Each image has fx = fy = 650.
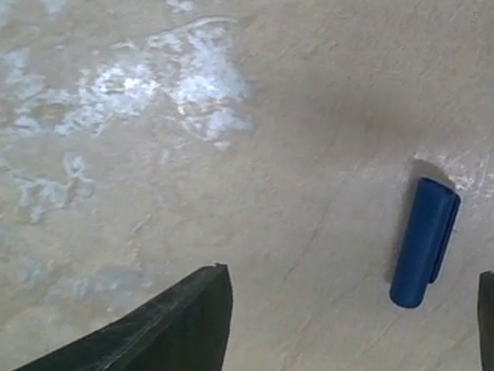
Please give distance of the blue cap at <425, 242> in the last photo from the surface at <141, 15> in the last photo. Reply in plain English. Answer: A string stretched from the blue cap at <425, 242> in the last photo to the surface at <141, 15> in the last photo would measure 10.2 centimetres.
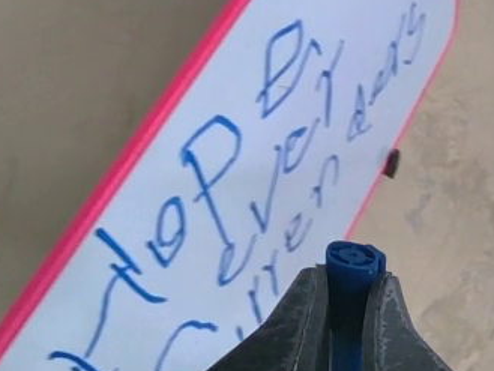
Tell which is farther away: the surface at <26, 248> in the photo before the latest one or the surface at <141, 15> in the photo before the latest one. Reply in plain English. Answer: Between the surface at <26, 248> in the photo before the latest one and the surface at <141, 15> in the photo before the latest one, the greater distance from the camera belongs to the surface at <26, 248> in the photo before the latest one.
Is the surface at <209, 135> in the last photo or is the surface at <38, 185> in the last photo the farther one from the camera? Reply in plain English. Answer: As for the surface at <209, 135> in the last photo and the surface at <38, 185> in the last photo, the farther away is the surface at <38, 185> in the last photo.
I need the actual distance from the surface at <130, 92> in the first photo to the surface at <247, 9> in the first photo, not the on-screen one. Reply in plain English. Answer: The direct distance between the surface at <130, 92> in the first photo and the surface at <247, 9> in the first photo works out to 4.1 centimetres.
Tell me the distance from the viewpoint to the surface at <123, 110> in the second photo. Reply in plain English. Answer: The distance between the lens and the surface at <123, 110> in the second photo is 43.6 centimetres.
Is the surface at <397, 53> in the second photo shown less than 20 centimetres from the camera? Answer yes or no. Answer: no
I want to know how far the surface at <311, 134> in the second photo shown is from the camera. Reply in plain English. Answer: The surface at <311, 134> in the second photo shown appears at a camera distance of 37.2 centimetres.
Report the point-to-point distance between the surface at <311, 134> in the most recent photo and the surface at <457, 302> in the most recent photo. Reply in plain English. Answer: Between the surface at <311, 134> in the most recent photo and the surface at <457, 302> in the most recent photo, the distance is 37.8 centimetres.
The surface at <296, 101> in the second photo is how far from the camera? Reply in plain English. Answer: The surface at <296, 101> in the second photo lies at roughly 33.5 centimetres from the camera.
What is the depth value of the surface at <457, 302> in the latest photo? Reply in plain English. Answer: The camera is separated from the surface at <457, 302> in the latest photo by 66.2 centimetres.
